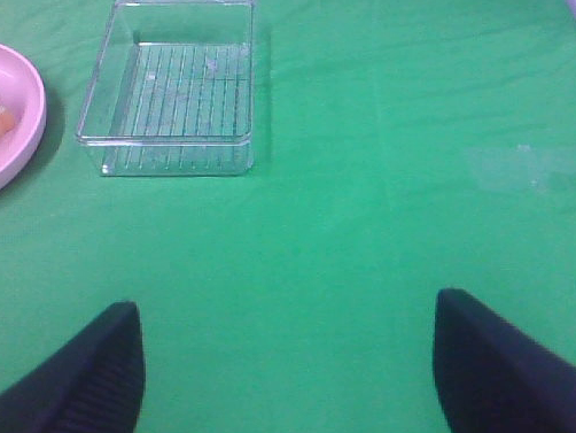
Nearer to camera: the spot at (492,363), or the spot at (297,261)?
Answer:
the spot at (492,363)
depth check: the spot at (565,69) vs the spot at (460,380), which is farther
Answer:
the spot at (565,69)
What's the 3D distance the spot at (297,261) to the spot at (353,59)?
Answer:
about 237 mm
